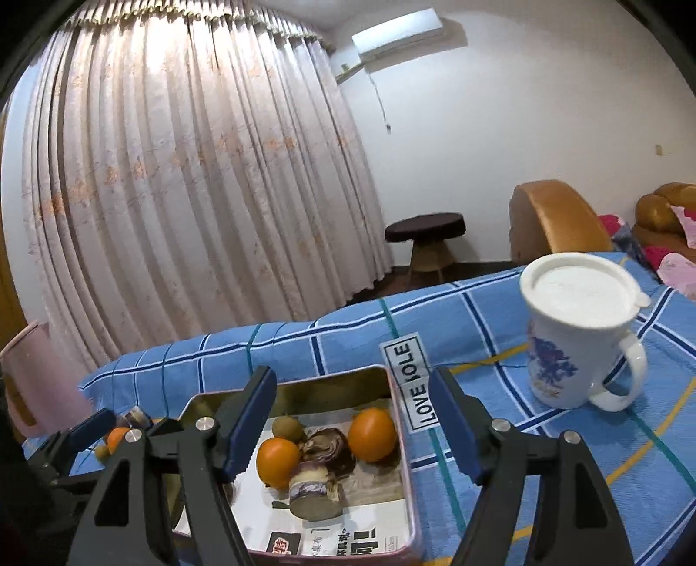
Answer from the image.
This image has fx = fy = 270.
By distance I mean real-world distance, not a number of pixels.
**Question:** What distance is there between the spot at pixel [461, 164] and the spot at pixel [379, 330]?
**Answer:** Around 2.18 m

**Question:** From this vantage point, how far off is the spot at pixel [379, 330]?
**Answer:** Around 0.25 m

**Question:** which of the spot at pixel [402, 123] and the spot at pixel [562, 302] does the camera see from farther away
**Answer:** The spot at pixel [402, 123]

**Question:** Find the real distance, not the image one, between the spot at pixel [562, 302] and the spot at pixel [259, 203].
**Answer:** Around 1.43 m

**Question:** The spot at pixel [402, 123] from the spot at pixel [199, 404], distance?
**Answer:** Around 2.41 m

